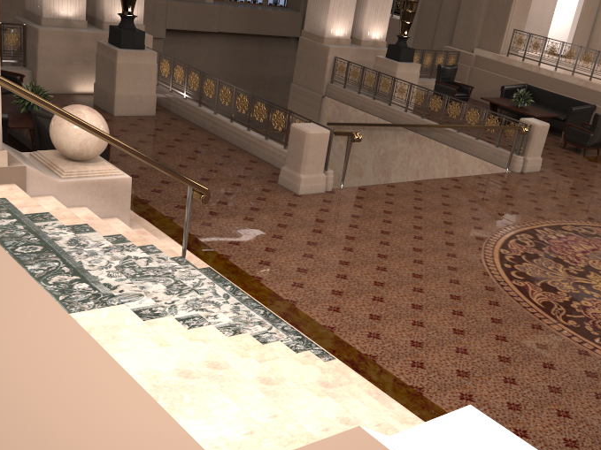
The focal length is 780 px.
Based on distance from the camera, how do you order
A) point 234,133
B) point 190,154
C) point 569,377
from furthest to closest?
point 234,133 → point 190,154 → point 569,377

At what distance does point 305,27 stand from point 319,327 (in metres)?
11.3

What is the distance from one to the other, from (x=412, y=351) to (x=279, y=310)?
48.6 inches

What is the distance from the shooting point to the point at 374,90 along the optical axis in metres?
15.5

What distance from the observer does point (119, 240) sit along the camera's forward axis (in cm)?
636

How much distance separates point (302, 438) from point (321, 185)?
22.1 ft

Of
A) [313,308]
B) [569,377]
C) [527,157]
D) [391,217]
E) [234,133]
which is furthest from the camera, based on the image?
[527,157]

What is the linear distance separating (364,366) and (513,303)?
2.39 m

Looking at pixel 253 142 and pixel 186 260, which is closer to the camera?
pixel 186 260

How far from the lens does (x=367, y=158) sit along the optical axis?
15.7 meters

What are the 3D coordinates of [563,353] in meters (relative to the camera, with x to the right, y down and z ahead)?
(2.41, 1.16, 6.96)

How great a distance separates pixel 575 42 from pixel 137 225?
58.4ft

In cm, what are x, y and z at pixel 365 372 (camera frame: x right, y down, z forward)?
(51, 117, 610)

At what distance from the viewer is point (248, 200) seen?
31.5ft

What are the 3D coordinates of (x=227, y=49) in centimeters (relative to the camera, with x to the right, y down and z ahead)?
(-207, -501, 2349)

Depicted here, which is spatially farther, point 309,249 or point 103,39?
point 103,39

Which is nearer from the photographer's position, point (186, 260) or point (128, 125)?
point (186, 260)

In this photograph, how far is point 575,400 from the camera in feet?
20.2

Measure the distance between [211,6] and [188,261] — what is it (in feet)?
53.4

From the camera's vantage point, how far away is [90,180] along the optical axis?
22.7 ft

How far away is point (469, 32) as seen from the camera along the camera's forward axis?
63.7ft

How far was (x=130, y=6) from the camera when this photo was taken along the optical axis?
12166 mm

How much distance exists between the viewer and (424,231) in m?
9.55
